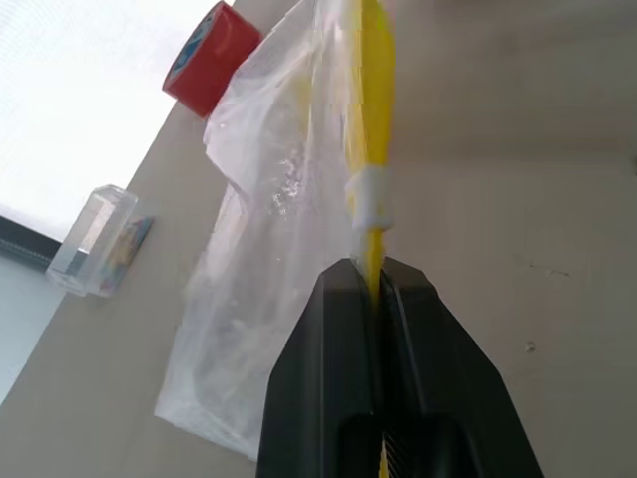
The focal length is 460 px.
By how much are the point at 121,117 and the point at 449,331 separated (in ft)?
2.610

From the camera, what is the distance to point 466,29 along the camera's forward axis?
8.38 inches

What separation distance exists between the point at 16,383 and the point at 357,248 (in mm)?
769

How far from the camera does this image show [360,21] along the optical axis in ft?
0.315

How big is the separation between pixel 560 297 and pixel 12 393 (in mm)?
764

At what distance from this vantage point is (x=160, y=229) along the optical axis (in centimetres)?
44.8

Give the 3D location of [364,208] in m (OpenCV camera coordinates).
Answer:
(0.008, -0.006, 0.084)

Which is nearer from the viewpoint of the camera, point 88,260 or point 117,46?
point 88,260

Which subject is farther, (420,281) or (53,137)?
(53,137)

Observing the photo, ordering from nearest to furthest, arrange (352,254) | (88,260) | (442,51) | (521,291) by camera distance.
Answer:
(352,254)
(521,291)
(442,51)
(88,260)

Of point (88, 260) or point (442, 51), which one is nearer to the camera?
point (442, 51)

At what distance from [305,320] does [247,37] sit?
19.01 inches

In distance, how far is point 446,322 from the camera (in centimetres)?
7.0

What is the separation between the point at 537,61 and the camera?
0.557 feet

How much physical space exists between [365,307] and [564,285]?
0.076 metres

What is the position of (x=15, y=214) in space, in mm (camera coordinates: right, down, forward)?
(-488, -40, 740)

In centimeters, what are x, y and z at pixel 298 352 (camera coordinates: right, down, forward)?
(-0.3, 1.7, 7.0)

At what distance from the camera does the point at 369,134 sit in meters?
0.089

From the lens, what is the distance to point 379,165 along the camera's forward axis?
87mm

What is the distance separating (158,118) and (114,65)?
0.103m

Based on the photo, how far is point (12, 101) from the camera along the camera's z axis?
2.275ft

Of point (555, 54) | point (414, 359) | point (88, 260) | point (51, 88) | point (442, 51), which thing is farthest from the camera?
point (51, 88)

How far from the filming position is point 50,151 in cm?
73.2
